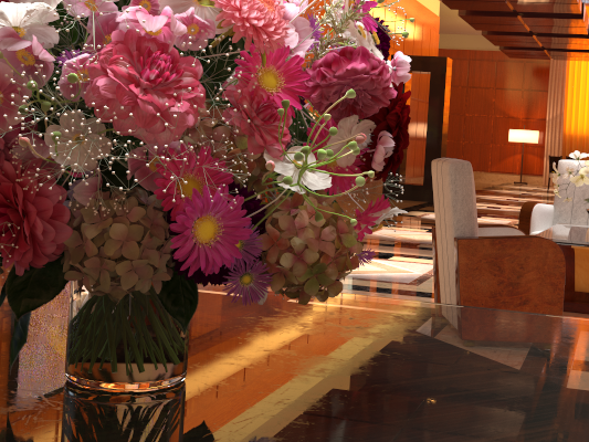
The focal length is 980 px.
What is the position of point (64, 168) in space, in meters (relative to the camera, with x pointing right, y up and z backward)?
(-0.22, 0.05, -0.97)

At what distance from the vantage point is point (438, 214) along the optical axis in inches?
211

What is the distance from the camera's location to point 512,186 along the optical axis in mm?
25211

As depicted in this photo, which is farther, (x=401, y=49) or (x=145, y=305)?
(x=401, y=49)

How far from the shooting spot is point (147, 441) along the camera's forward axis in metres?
0.98

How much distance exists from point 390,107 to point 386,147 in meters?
0.05

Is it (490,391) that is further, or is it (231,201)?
(490,391)

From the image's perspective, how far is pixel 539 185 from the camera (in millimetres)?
27071

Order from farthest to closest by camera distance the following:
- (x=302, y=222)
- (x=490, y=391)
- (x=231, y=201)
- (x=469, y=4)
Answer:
1. (x=469, y=4)
2. (x=490, y=391)
3. (x=302, y=222)
4. (x=231, y=201)

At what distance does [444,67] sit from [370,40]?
15.6 meters

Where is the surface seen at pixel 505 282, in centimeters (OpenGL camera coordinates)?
(106, -31, -488)

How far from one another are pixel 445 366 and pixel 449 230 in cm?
376

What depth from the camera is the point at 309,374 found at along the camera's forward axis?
1273mm

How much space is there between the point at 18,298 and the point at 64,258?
61 millimetres

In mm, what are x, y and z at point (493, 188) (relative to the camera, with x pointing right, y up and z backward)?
(4790, 778, -23297)

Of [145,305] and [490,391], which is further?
[490,391]

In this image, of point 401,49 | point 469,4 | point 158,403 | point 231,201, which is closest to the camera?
point 231,201

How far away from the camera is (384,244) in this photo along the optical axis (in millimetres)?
9652

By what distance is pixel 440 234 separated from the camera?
17.5ft

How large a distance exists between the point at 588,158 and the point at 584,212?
1967cm

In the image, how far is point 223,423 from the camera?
105 centimetres

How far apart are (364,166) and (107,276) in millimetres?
307

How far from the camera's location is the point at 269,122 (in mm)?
967
